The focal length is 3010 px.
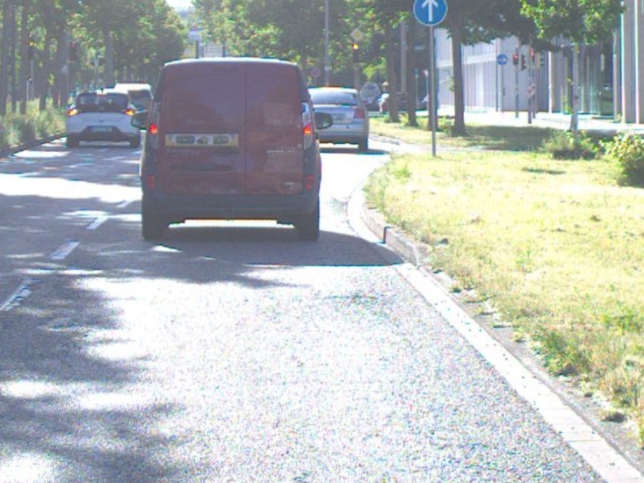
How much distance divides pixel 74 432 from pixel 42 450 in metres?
0.81

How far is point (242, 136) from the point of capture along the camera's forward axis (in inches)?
1117

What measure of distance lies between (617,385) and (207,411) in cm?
211

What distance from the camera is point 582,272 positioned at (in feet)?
73.7

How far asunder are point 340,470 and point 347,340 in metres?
6.12

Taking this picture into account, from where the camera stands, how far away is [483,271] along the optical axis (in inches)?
898

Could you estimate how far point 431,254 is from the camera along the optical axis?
25992mm

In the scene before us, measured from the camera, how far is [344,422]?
14.1m

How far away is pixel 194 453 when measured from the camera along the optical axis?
1295 cm

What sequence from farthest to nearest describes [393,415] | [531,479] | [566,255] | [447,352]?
[566,255]
[447,352]
[393,415]
[531,479]

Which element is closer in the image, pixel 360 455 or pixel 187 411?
pixel 360 455

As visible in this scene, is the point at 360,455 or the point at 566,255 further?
the point at 566,255

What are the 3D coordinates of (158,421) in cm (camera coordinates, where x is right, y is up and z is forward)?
(-77, -84, 1416)

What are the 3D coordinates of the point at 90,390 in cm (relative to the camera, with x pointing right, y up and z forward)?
(-120, -77, 1563)

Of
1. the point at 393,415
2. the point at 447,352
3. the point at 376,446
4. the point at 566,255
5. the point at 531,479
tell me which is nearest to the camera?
the point at 531,479

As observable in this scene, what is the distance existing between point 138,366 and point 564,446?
13.5 feet

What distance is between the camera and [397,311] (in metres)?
20.8

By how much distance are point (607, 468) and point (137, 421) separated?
2594mm

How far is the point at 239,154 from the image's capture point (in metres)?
28.4

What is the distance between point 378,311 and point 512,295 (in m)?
0.94

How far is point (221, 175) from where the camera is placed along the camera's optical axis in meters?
28.4

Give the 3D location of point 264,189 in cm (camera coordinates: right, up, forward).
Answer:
(-55, 49, 2838)

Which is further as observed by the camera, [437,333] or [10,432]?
[437,333]
